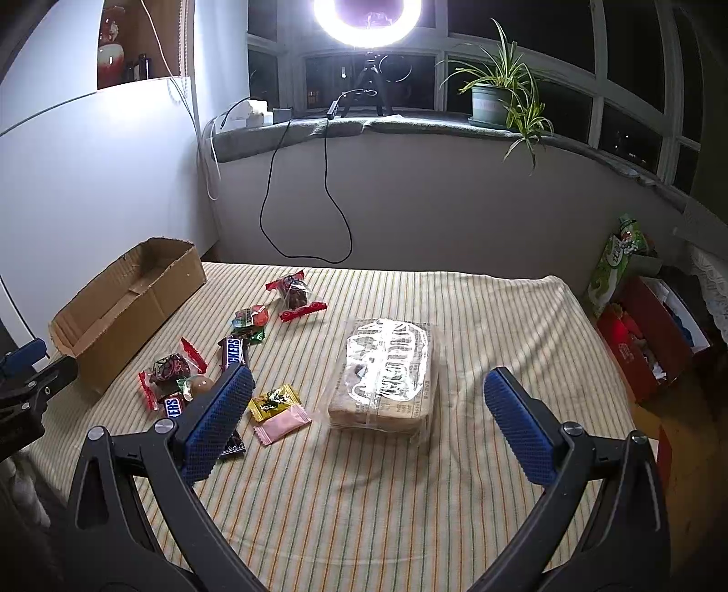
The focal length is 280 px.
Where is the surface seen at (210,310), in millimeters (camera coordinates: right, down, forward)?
(-209, 31, 335)

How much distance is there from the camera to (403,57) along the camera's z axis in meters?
0.979

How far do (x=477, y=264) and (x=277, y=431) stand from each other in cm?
65.2

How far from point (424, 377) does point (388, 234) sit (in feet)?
1.721

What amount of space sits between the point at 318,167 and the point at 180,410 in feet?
1.877

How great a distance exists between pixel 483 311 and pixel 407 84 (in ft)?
4.104

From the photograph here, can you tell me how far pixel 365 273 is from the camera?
39.6cm

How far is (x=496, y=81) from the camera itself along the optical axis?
462mm

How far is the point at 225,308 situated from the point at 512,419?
1.159 feet

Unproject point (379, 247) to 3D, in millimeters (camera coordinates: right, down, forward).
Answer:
(36, -103, 722)

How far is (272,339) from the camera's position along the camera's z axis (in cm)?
29.8

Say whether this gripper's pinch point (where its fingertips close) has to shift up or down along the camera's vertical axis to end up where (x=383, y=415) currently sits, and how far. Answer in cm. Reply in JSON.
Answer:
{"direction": "down", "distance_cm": 5.7}

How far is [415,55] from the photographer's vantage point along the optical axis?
0.961m

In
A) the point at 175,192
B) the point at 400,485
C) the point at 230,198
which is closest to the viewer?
the point at 400,485

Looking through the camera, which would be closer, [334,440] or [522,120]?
[334,440]

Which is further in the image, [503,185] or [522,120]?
[503,185]

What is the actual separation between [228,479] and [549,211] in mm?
799

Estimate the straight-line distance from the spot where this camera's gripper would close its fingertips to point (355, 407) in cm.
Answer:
8.6

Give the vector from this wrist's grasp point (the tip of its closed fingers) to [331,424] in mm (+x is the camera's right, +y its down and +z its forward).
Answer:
(-30, 78, 84)

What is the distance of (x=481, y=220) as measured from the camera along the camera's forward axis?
636mm

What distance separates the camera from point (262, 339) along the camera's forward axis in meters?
0.298

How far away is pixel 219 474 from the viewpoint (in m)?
0.171

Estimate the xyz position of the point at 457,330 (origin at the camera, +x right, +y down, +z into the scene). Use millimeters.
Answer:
(103, 49, 303)

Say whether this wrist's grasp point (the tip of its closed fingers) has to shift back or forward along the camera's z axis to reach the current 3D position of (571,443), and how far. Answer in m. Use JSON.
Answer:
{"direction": "back", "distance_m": 0.077}

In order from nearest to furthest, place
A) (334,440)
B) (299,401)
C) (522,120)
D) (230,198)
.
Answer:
(334,440), (299,401), (522,120), (230,198)

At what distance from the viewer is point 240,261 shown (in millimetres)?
789
